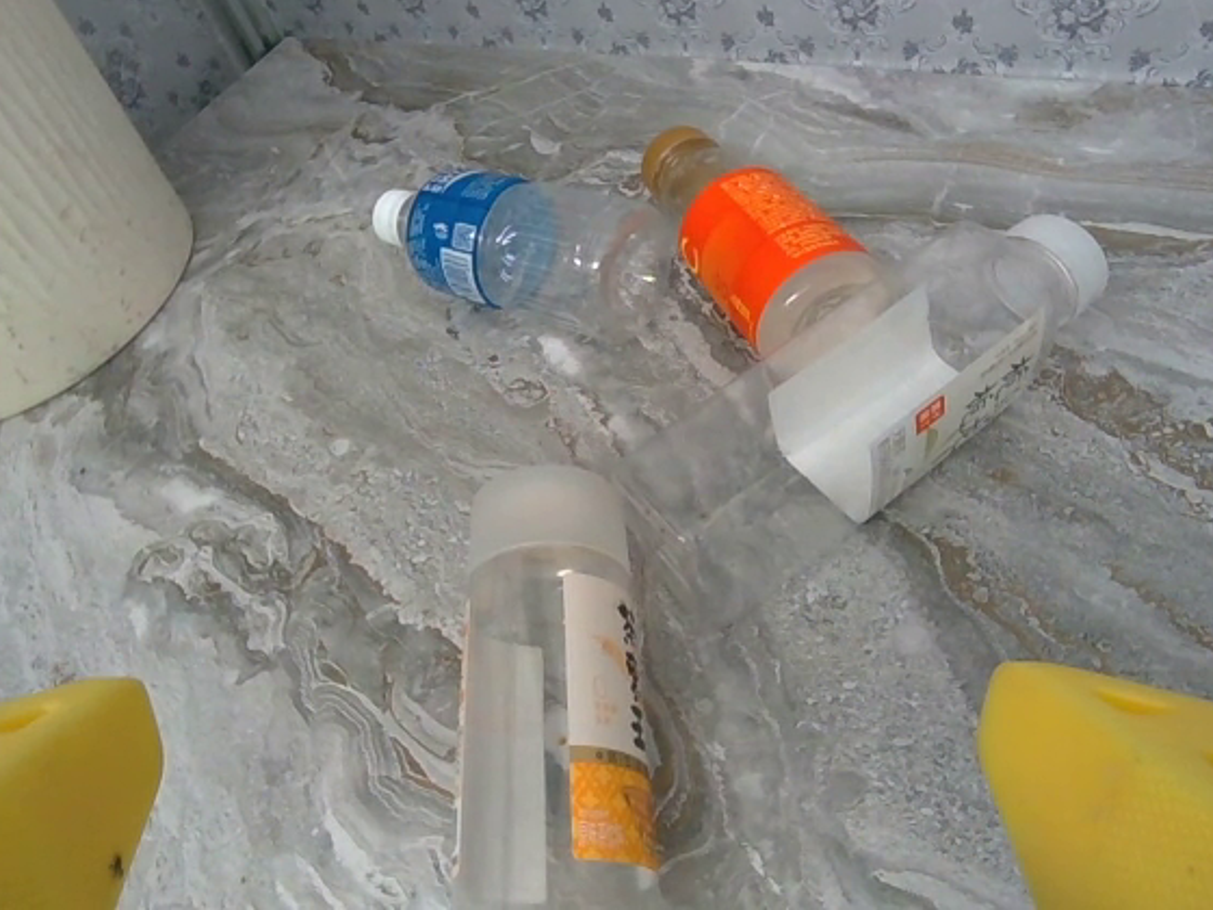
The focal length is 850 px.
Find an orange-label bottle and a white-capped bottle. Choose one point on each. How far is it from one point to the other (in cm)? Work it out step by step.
Orange-label bottle: at (752, 228), depth ≈ 34.1 cm
White-capped bottle: at (553, 813), depth ≈ 22.3 cm
Gap across the image ≈ 19.5 cm
Depth gap = 34.1 - 22.3 = 11.8 cm
Distance = sqrt(gap across the image^2 + depth gap^2) = sqrt(19.5^2 + 11.8^2) = 22.8 cm
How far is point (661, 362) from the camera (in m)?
0.389
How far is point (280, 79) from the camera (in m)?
0.686
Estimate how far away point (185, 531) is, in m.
0.398
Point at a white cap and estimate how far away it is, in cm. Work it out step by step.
Pixel: (529, 508)
Edges: (473, 514), (622, 518)
Span in pixels = sqrt((622 - 473)^2 + (518 - 514)^2) = 149 px
True span ≈ 5.3 cm
Depth = focal length * true span / span in pixels = 850 * 5.3 / 149 = 30.2 cm
